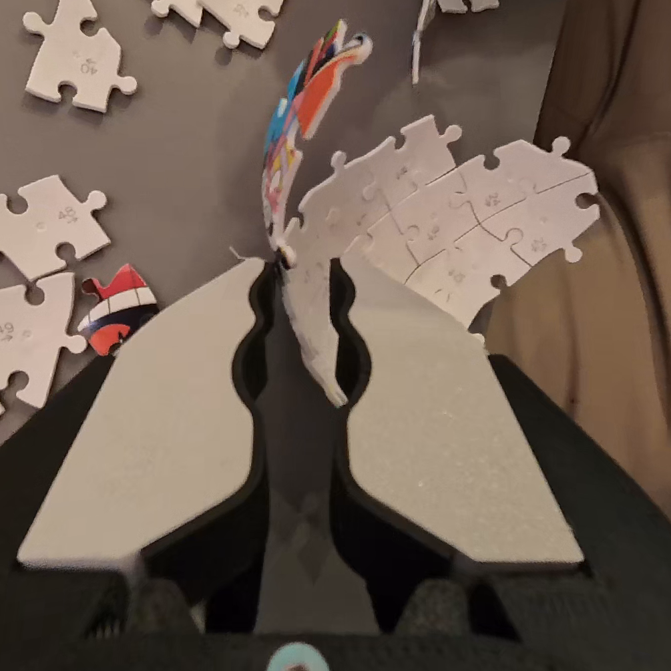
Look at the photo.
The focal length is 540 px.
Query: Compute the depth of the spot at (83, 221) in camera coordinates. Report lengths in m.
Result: 0.159
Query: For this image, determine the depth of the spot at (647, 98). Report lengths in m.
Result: 0.323
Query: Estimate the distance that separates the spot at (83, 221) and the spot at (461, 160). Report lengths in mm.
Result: 147
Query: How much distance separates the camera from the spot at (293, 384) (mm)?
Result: 190
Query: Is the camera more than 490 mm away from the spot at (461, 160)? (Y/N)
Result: N
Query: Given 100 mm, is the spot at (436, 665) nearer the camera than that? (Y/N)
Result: Y
